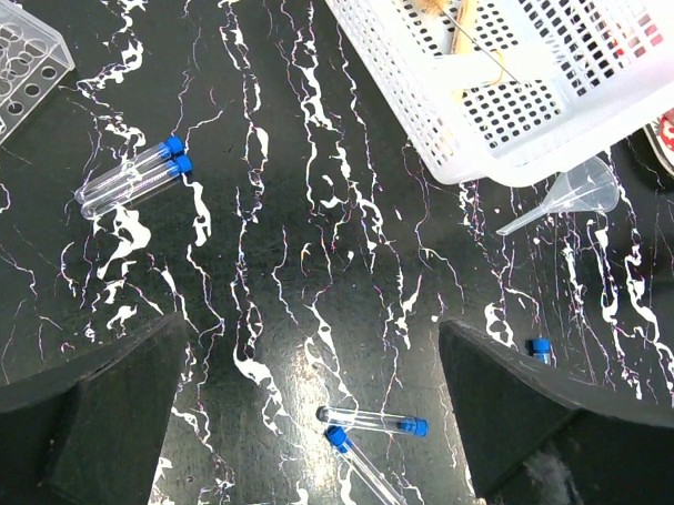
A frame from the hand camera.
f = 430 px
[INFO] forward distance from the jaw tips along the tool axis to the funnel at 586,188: 0.23 metres
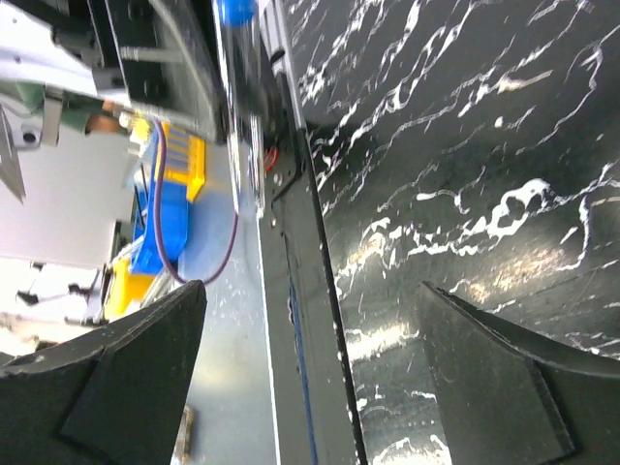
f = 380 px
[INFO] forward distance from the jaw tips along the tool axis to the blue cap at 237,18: 0.06 metres
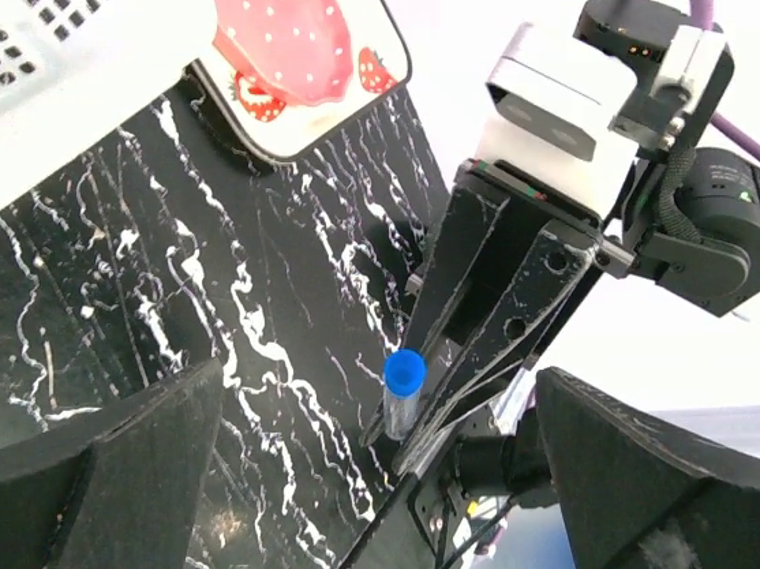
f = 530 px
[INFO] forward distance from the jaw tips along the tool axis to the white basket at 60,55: 0.24 metres
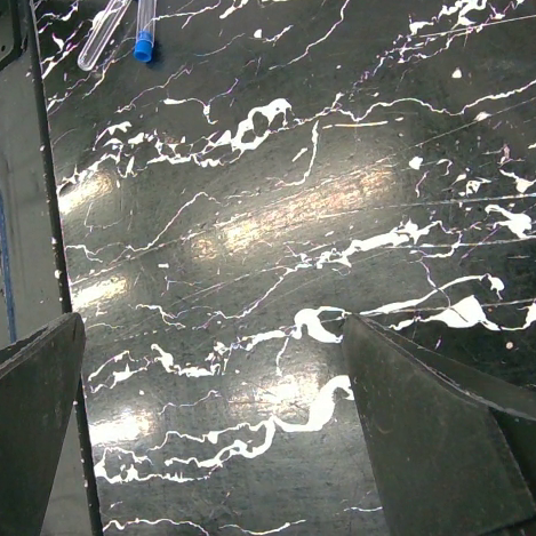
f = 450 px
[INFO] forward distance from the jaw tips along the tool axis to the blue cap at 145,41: 0.25 metres
